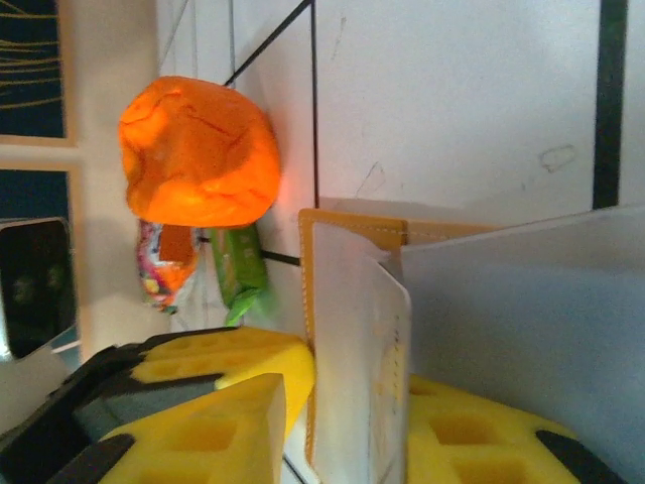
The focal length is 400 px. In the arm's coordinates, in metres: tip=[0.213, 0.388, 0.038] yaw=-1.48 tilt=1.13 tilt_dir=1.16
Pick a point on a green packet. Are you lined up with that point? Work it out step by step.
Green packet: pixel (238, 278)
Spot straight below the gripper: (417, 373)
Error right in the image ≈ -0.107 m
Error up in the image ≈ 0.019 m
Image right, in the arm's axes = (cos(yaw), sin(yaw)) = (cos(-1.48), sin(-1.48)) = (0.091, -0.996)
Image up, in the arm's axes = (-sin(yaw), cos(yaw)) = (0.996, 0.091)
Move = error right × image right + error up × image up = -0.107 × (0.091, -0.996) + 0.019 × (0.996, 0.091) = (0.009, 0.108) m
New position = tip + move = (0.213, 0.388) + (0.009, 0.108) = (0.222, 0.496) m
Distance to move = √(0.009² + 0.108²) = 0.108 m
Lined up (within 0.02 m)? 0.108 ≥ 0.02, so no
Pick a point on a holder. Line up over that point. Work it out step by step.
Holder: pixel (348, 226)
Spot straight below the gripper: (417, 373)
Error right in the image ≈ -0.028 m
Error up in the image ≈ 0.041 m
Image right, in the arm's axes = (cos(yaw), sin(yaw)) = (cos(-1.48), sin(-1.48)) = (0.091, -0.996)
Image up, in the arm's axes = (-sin(yaw), cos(yaw)) = (0.996, 0.091)
Move = error right × image right + error up × image up = -0.028 × (0.091, -0.996) + 0.041 × (0.996, 0.091) = (0.038, 0.032) m
New position = tip + move = (0.213, 0.388) + (0.038, 0.032) = (0.251, 0.420) m
Distance to move = √(0.038² + 0.032²) = 0.050 m
Lined up before moving (within 0.02 m)? 0.050 ≥ 0.02, so no
